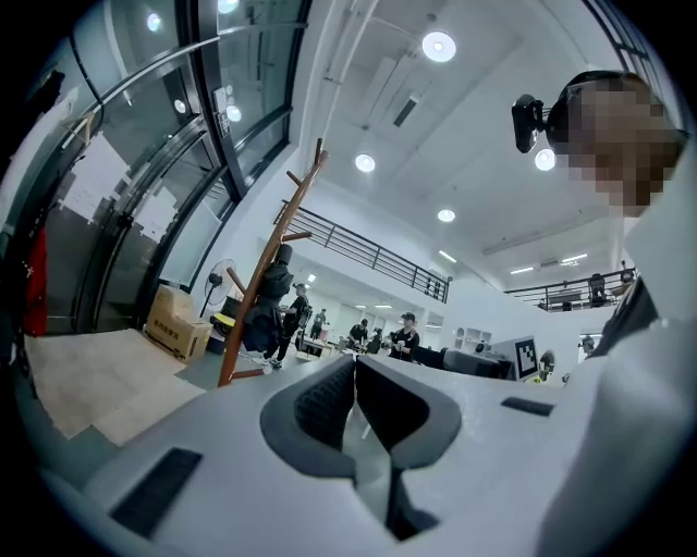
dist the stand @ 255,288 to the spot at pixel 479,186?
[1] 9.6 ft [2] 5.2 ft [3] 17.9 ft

3

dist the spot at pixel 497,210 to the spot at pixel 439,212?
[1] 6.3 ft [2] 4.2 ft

1

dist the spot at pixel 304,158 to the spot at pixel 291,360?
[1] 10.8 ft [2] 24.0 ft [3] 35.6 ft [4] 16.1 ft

4

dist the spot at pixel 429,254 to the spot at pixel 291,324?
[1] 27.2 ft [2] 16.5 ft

2

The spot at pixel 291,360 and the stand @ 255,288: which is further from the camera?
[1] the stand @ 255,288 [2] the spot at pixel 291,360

2

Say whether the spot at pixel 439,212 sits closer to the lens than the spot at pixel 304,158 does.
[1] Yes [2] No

2

